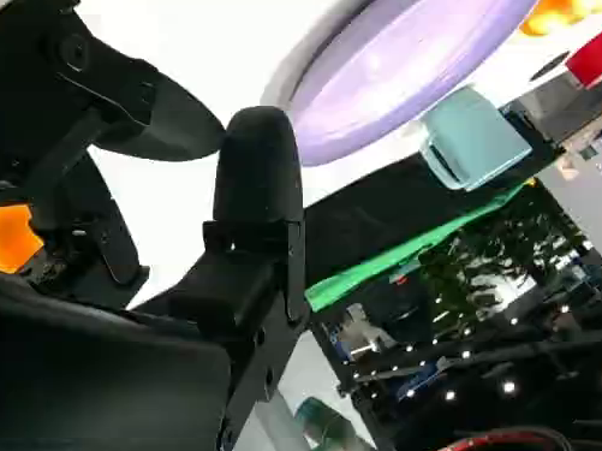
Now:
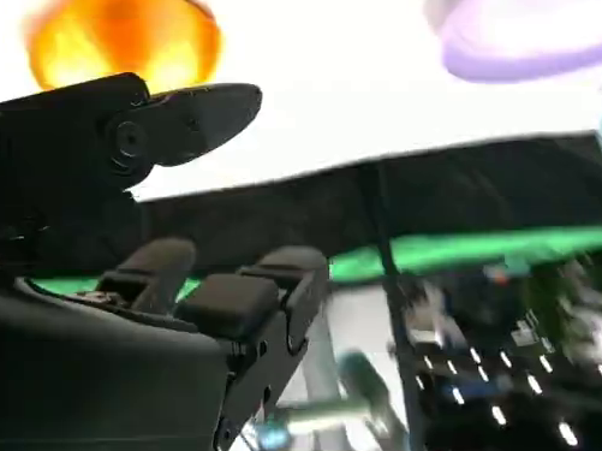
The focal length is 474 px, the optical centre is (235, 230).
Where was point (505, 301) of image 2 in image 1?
[414, 292]
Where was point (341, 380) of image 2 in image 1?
[307, 432]
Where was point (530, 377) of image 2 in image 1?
[460, 349]
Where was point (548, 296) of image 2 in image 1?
[448, 277]
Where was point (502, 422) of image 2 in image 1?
[455, 399]
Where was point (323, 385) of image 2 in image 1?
[293, 446]
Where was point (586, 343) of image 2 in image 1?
[490, 301]
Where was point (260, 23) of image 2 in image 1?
[132, 181]
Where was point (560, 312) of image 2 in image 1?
[463, 287]
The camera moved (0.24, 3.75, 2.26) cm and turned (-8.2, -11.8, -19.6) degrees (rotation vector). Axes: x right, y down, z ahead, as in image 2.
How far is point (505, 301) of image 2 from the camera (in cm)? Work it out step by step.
Same point in image 1: (414, 292)
Lens distortion: small
Without the rotation = (414, 292) rotated by (8.2, 11.8, 19.6) degrees = (507, 306)
Parallax in y = 306 - 301 = 5 px, too small to triangulate
Depth by eye: about 381.2 cm
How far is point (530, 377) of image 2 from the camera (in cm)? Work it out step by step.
Same point in image 1: (460, 349)
Lens distortion: small
Without the rotation = (460, 349) rotated by (8.2, 11.8, 19.6) degrees = (532, 380)
Parallax in y = 380 - 377 = 3 px, too small to triangulate
Depth by eye: about 388.1 cm
